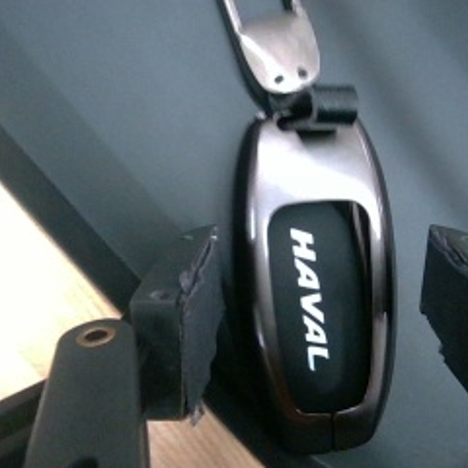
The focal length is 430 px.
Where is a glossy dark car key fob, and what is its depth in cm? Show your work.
Pixel: (316, 246)
Endpoints: (240, 287), (392, 282)
Size in the image = √((392 - 240)² + (287 - 282)²) = 152 px
Physical size ≈ 3.3 cm
Distance from the camera = focal length × physical size / size in the image = 430 × 3.3 / 152 = 9.3 cm
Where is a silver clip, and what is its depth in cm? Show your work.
Pixel: (273, 39)
Endpoints: (242, 53), (311, 27)
Size in the image = √((311 - 242)² + (53 - 27)²) = 74 px
Physical size ≈ 2.0 cm
Distance from the camera = focal length × physical size / size in the image = 430 × 2.0 / 74 = 11.6 cm
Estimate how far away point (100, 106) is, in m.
0.114
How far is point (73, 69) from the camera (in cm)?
11.3
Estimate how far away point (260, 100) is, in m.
0.118
